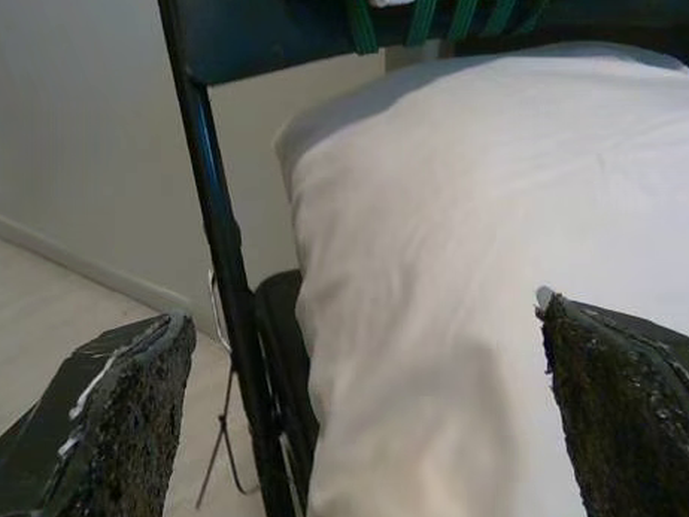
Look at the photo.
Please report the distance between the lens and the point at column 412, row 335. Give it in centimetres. approximately 23.5 centimetres
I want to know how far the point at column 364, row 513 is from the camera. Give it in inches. approximately 7.8 inches
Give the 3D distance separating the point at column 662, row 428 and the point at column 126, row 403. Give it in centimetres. approximately 6.4 centimetres
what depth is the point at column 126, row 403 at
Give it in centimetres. approximately 7.5 centimetres
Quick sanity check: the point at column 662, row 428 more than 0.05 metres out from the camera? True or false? true
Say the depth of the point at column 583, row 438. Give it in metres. approximately 0.096 metres
